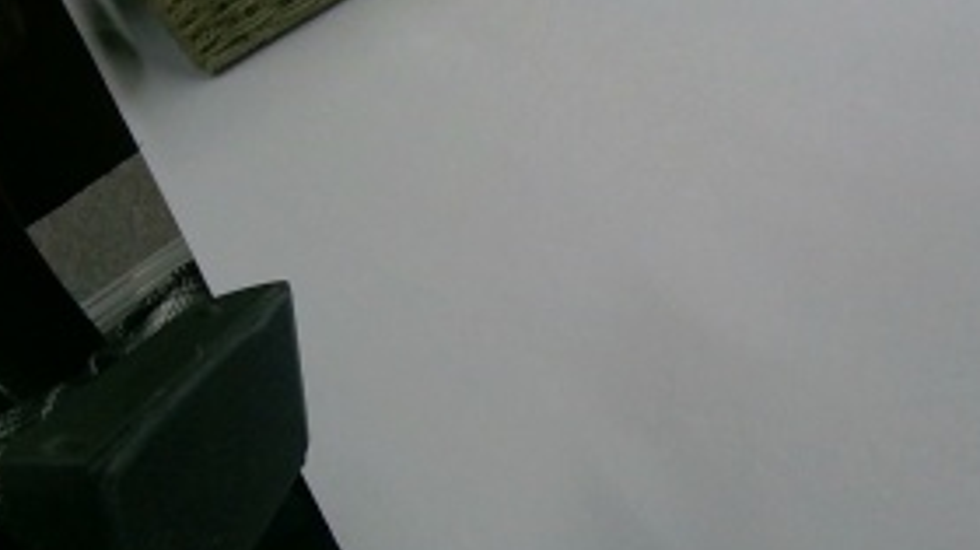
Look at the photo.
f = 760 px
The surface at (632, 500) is 0.0 cm above the tabletop.
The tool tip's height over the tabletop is 11.9 cm.
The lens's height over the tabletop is 21.4 cm.
